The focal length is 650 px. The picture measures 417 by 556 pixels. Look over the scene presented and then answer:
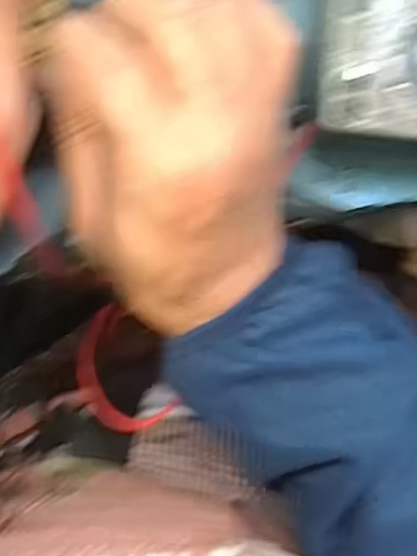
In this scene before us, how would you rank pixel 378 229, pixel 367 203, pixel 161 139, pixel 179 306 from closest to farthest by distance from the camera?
pixel 161 139 → pixel 179 306 → pixel 367 203 → pixel 378 229

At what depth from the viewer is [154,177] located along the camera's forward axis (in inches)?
9.02

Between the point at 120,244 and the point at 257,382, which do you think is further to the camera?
the point at 257,382

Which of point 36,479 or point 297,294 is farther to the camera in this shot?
point 36,479

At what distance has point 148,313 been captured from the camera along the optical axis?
0.921ft

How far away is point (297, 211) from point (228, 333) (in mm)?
89

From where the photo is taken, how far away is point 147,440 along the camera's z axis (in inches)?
17.01

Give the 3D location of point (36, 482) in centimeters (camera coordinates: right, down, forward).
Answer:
(-9.6, 11.4, 35.2)

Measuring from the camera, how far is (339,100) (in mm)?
296

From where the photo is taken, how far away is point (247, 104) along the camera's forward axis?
0.821 ft

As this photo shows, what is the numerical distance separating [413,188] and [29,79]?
202 mm

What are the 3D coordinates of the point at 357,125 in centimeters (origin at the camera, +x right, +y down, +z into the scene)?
(6.5, -6.7, 29.8)

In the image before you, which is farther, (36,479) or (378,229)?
(378,229)

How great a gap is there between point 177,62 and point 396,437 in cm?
17.8

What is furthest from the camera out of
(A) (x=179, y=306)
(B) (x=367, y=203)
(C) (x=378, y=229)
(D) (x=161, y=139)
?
(C) (x=378, y=229)

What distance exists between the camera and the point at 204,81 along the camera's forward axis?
241 millimetres

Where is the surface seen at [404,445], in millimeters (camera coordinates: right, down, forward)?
(83, 72, 285)

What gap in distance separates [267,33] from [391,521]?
0.210m

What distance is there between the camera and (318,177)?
33.8cm

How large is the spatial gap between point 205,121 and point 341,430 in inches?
5.52

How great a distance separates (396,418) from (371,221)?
2.047 feet

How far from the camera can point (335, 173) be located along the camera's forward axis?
0.339 meters

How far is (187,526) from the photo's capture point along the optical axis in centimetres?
31.7
